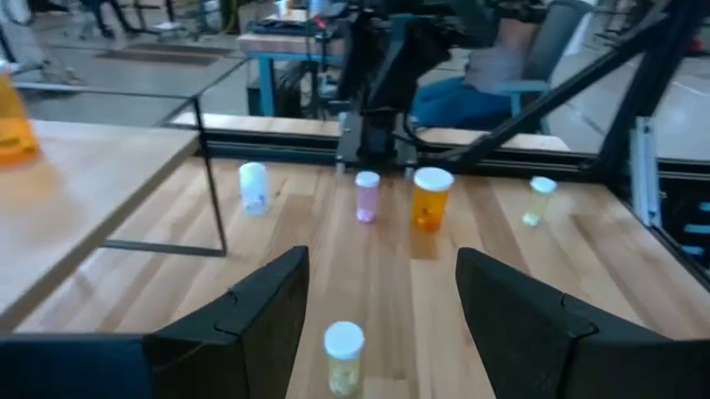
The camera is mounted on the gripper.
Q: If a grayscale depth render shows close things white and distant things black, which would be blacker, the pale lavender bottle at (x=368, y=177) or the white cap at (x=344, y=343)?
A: the pale lavender bottle
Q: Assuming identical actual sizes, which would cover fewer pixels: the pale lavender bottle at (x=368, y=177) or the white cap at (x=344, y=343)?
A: the pale lavender bottle
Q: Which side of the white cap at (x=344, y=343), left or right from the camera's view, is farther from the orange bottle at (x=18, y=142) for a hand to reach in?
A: right
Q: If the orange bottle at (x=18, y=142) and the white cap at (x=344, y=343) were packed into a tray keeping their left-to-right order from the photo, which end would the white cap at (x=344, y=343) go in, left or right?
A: right
